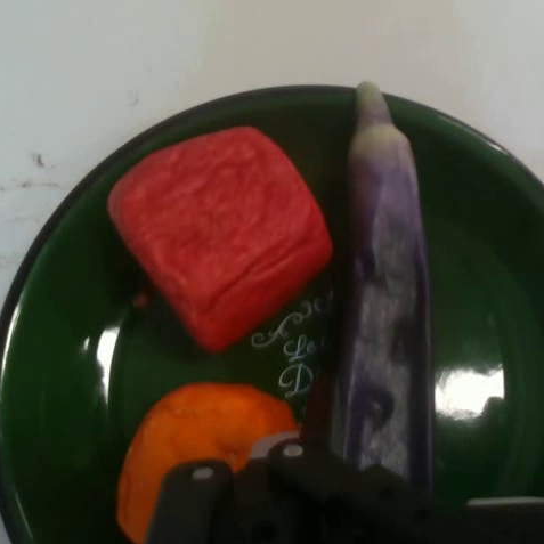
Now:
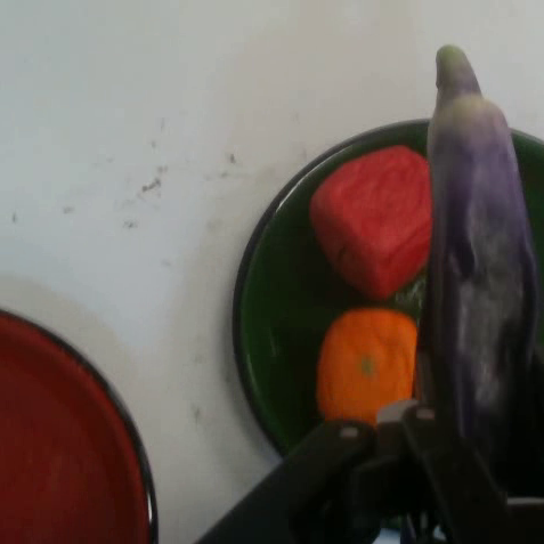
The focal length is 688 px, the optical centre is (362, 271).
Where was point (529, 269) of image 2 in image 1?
moved
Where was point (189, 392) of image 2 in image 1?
out of view
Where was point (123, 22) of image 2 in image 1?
out of view
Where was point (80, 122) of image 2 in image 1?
out of view
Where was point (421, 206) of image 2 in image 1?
[266, 224]
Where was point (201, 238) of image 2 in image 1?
out of view
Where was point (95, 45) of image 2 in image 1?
out of view
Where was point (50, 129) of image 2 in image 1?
out of view
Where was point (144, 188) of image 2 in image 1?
out of view
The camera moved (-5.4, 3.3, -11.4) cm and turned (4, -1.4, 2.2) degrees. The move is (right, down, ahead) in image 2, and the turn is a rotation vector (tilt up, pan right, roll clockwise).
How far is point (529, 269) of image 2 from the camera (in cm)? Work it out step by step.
Same point in image 1: it moved, so can't triangulate
Estimated depth ≈ 17.1 cm
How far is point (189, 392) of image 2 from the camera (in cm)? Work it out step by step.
Same point in image 1: out of view, so can't triangulate
Estimated depth ≈ 36.0 cm
